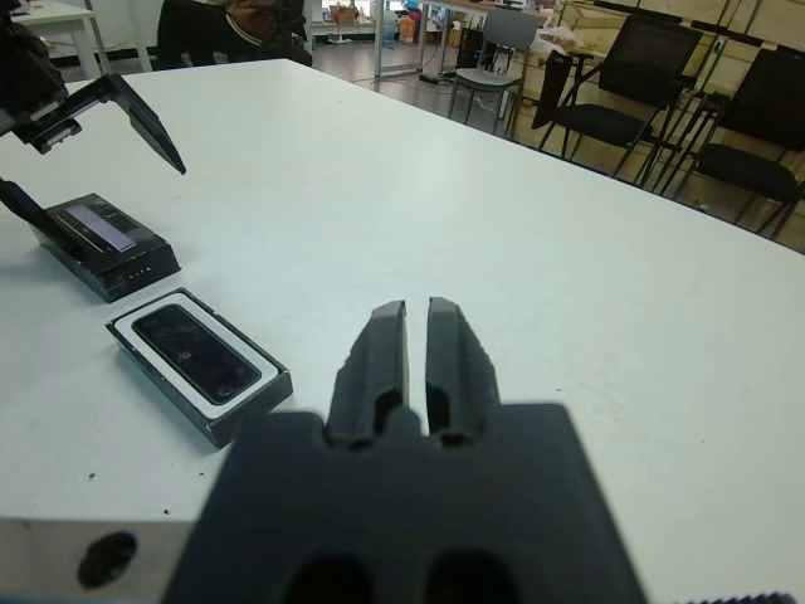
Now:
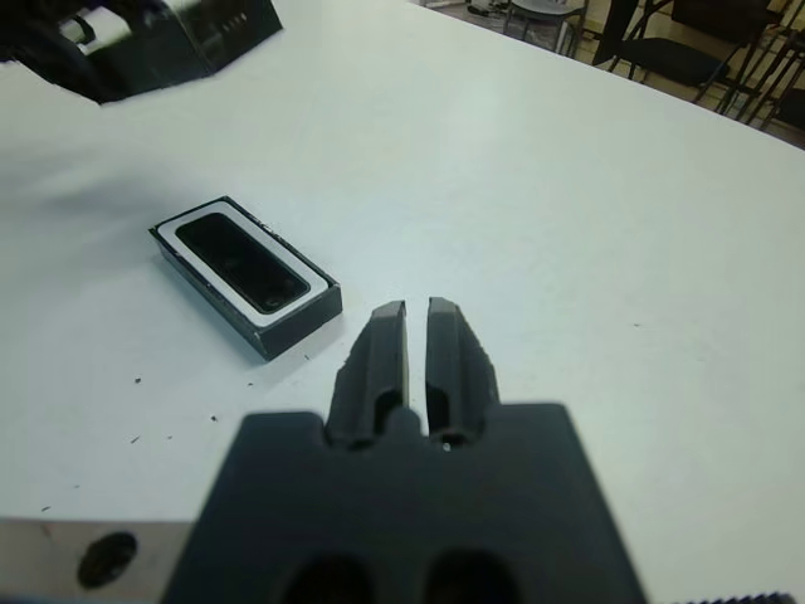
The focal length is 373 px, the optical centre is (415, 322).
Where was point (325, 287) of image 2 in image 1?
[275, 374]
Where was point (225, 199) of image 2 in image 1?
[181, 290]
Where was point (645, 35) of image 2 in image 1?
[577, 102]
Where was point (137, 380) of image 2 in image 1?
[91, 476]
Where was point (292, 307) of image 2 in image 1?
[243, 397]
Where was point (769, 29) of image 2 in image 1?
[684, 93]
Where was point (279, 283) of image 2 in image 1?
[231, 372]
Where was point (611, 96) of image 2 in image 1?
[539, 172]
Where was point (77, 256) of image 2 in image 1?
[33, 350]
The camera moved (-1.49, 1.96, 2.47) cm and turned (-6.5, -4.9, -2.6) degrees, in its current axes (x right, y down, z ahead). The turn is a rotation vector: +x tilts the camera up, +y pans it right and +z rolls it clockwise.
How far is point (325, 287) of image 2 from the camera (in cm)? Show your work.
Same point in image 1: (275, 374)
Lens distortion: small
Corrected for the turn = (275, 374) rotated by (6.5, 4.9, 2.6) degrees = (310, 325)
Shift in y = 325 - 287 = 38 px
Pixels from centre = 325 - 322 = 3 px
Depth = (focal length × move down - pixels from centre × move ahead) / shift = (373 × 1.96 - 3 × 2.47) / 38 = (731.08 - 7.41) / 38 = 723.67 / 38 = 19.0 cm
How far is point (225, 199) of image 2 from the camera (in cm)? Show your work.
Same point in image 1: (181, 290)
Lens distortion: small
Corrected for the turn = (181, 290) rotated by (6.5, 4.9, 2.6) degrees = (222, 240)
Shift in y = 240 - 199 = 41 px
Pixels from centre = 240 - 322 = -82 px
Depth = (focal length × move down - pixels from centre × move ahead) / shift = (373 × 1.96 - (-82) × 2.47) / 41 = (731.08 - (-202.54)) / 41 = 933.62 / 41 = 22.8 cm
